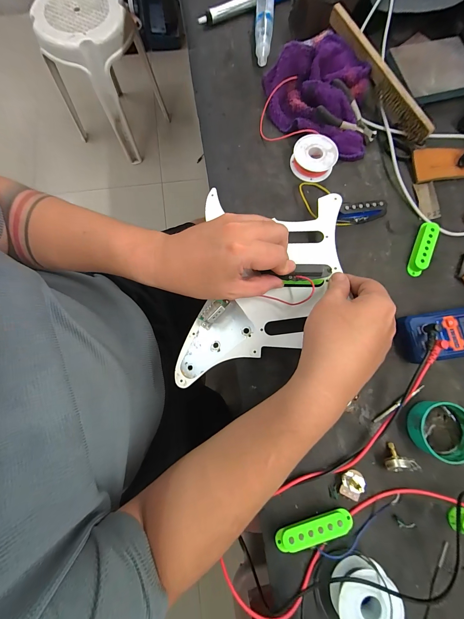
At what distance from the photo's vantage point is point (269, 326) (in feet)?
1.024

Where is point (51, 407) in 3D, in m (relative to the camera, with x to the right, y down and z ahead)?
(-0.164, 0.089, 0.228)

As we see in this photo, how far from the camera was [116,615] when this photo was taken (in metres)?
0.196

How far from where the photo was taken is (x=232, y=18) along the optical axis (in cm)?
43.6

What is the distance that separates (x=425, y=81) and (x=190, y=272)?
18.61 inches

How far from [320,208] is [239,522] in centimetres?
36.2

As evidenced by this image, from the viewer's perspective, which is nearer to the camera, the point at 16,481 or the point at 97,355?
the point at 16,481

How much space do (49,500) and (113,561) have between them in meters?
0.079

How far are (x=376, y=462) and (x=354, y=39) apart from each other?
58.8 centimetres

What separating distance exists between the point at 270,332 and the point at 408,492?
0.228m

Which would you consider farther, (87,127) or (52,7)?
(87,127)

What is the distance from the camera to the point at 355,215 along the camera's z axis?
0.347m

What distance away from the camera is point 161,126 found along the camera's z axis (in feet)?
4.508

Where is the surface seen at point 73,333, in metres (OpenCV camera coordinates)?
(-0.182, 0.027, 0.290)

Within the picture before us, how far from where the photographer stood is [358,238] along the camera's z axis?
0.352 m

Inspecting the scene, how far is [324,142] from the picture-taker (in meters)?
0.360

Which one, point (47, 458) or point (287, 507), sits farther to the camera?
point (287, 507)

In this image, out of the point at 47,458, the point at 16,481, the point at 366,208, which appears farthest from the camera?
the point at 366,208

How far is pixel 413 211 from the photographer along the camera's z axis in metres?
0.364

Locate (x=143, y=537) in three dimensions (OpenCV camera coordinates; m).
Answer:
(-0.086, 0.222, 0.247)

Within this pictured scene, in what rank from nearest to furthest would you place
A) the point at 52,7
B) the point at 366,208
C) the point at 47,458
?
the point at 47,458 → the point at 366,208 → the point at 52,7

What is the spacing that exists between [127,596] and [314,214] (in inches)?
17.28

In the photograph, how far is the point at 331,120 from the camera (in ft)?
1.168
